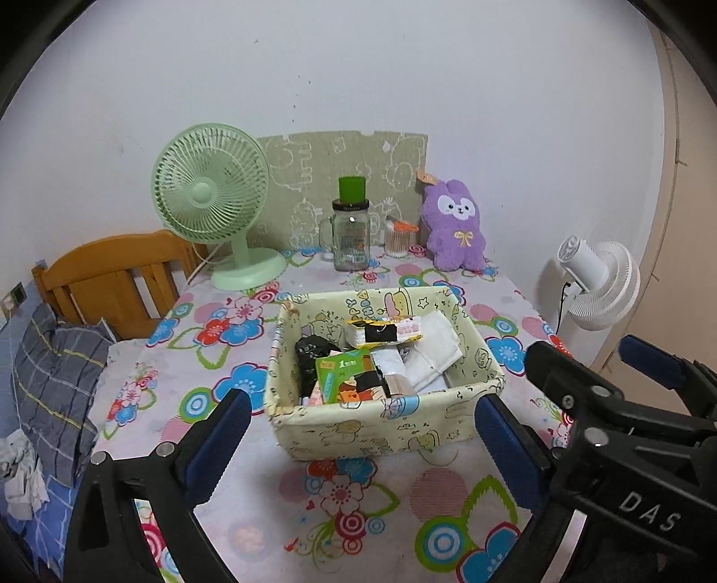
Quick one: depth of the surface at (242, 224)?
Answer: 427 millimeters.
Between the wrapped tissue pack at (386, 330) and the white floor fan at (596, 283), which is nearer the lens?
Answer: The wrapped tissue pack.
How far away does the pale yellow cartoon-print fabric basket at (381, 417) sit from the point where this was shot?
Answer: 193 millimeters.
